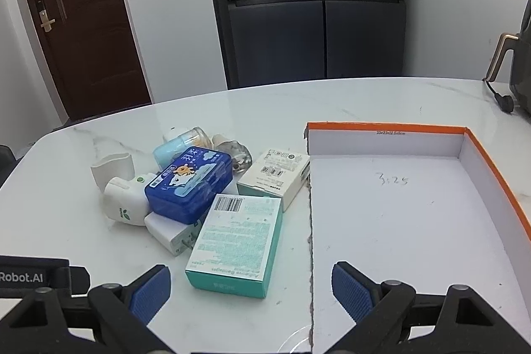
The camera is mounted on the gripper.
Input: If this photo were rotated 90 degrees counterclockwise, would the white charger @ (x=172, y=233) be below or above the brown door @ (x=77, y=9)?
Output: Above.
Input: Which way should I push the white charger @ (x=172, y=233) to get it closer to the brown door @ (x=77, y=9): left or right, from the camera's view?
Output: Left.
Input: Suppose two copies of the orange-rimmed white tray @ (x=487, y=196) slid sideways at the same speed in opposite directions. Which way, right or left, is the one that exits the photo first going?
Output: Right.
